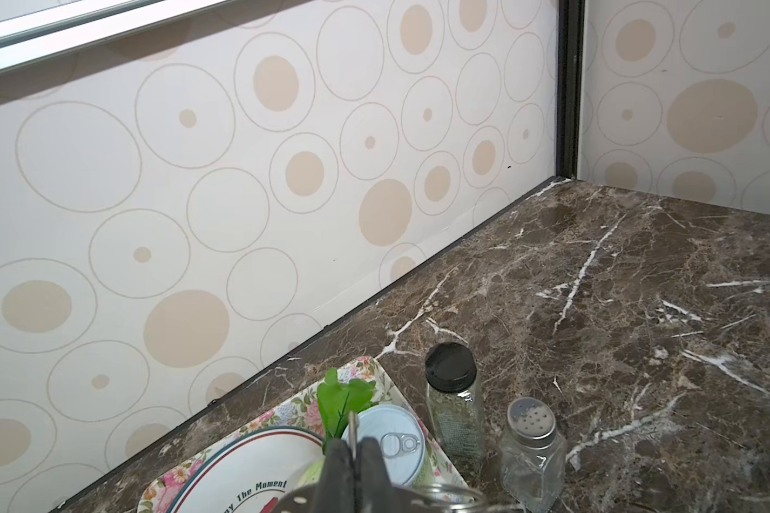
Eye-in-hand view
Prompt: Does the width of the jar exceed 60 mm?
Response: No.

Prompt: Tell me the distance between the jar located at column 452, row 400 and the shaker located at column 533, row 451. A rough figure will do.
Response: Roughly 66 mm.

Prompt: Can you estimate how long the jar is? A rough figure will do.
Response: Roughly 110 mm.

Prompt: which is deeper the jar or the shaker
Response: The jar.

